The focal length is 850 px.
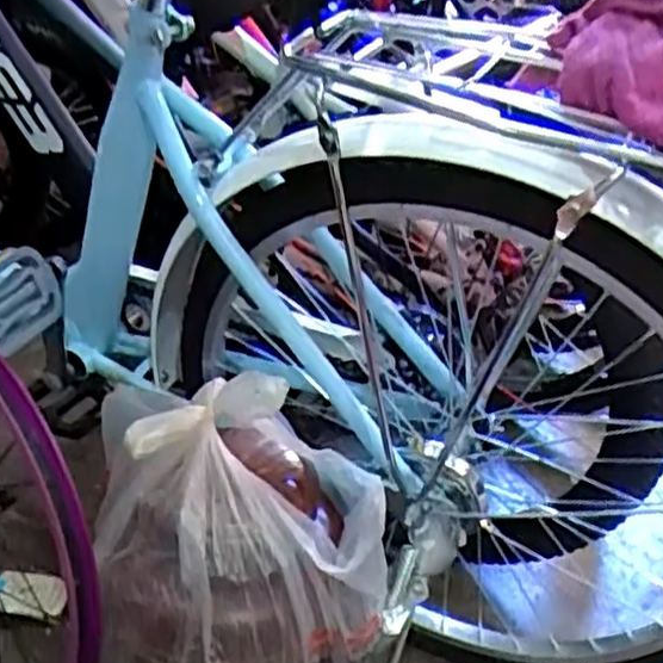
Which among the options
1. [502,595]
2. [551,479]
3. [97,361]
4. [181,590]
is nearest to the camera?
[181,590]

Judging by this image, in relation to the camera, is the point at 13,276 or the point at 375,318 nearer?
the point at 13,276

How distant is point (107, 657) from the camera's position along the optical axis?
0.675 metres

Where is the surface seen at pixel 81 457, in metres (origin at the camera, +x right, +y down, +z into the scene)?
(-0.361, 0.182, 1.217)

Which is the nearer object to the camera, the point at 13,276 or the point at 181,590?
the point at 181,590

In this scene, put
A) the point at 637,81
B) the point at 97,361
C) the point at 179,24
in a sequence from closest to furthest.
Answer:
the point at 637,81 → the point at 179,24 → the point at 97,361

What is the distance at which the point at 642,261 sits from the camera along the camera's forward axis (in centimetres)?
57.3

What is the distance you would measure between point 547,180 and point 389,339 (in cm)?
26.0

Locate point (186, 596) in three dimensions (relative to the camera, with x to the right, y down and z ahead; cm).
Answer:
(-10.7, 19.6, 61.6)

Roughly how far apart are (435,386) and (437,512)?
133 mm

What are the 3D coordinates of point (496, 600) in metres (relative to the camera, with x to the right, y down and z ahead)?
(0.200, 0.325, 1.014)

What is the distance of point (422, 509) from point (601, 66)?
386 mm

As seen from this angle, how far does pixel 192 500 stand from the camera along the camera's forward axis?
2.058 feet

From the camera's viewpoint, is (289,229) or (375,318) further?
(375,318)

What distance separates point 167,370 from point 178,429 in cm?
32.4

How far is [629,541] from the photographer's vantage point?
1090 mm

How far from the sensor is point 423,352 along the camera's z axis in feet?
2.650

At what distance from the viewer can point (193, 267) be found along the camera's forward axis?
2.588 feet

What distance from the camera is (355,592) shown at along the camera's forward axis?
2.207ft

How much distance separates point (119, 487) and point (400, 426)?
276 millimetres

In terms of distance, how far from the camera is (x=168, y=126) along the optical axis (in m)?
0.733

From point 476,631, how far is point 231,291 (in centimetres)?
46.1

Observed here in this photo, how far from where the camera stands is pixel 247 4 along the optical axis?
851 mm
